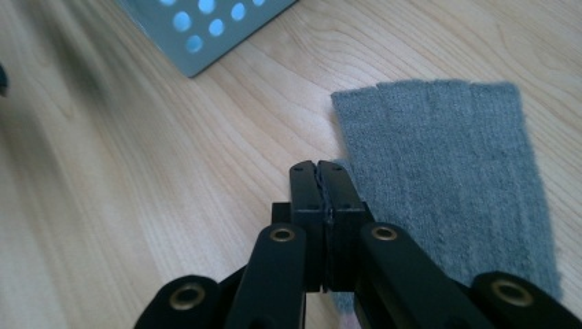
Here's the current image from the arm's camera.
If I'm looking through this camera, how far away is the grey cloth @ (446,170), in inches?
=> roughly 5.6 in
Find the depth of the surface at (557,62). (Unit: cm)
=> roughly 15.8 cm
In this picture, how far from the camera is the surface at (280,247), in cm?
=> roughly 6.6 cm
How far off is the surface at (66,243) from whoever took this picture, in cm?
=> roughly 15.1 cm
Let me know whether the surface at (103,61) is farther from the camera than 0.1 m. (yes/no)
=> yes
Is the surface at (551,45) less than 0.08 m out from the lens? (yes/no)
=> no
